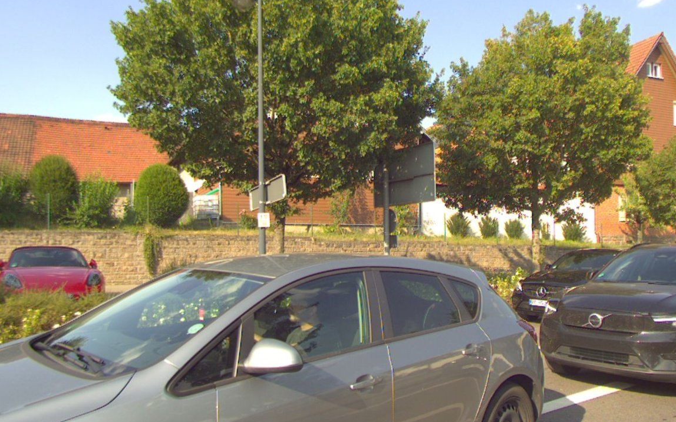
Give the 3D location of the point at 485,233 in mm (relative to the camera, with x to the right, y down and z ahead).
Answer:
(7818, 1146, 30854)

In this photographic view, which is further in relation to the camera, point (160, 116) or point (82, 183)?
point (82, 183)

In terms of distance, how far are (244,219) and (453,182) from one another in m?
10.2

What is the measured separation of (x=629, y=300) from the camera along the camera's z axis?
19.6 feet

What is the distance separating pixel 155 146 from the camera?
45.6 ft

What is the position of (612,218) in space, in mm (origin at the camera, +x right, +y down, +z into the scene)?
(16234, 461, 34614)

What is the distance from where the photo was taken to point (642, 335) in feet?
19.0

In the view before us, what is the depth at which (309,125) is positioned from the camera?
13632 mm

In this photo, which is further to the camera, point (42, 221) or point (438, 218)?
point (438, 218)

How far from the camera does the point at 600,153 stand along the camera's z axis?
17.7 meters

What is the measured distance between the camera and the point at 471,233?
3092 cm

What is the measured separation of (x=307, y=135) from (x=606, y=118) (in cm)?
921

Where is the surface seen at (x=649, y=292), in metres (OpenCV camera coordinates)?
(3.22, 0.81, 6.00)

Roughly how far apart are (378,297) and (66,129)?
142ft

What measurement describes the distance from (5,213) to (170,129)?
11.3 m

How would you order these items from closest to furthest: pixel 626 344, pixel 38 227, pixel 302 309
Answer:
pixel 302 309 → pixel 626 344 → pixel 38 227

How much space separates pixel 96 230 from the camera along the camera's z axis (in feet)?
67.4

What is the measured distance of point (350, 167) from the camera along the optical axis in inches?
537

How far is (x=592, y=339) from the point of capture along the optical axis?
616 cm

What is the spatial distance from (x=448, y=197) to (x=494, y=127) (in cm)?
435

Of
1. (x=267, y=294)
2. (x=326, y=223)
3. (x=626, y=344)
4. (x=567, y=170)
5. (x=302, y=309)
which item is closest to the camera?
(x=267, y=294)

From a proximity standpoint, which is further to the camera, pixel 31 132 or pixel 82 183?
pixel 31 132

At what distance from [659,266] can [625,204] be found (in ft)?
89.3
